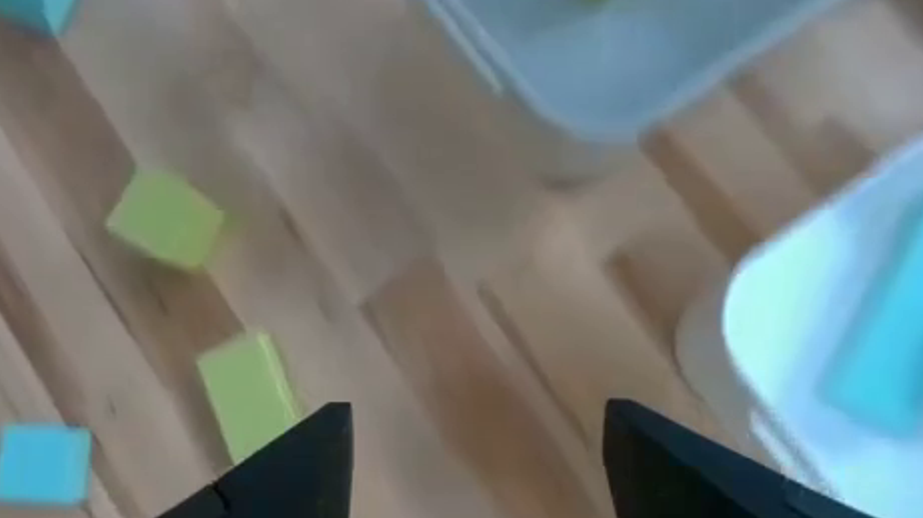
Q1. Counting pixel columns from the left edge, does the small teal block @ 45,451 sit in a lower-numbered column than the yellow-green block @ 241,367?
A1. yes

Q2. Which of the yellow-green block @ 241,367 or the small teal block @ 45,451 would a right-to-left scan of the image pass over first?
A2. the yellow-green block

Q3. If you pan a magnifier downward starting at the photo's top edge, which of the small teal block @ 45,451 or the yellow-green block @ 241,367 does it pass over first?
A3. the yellow-green block

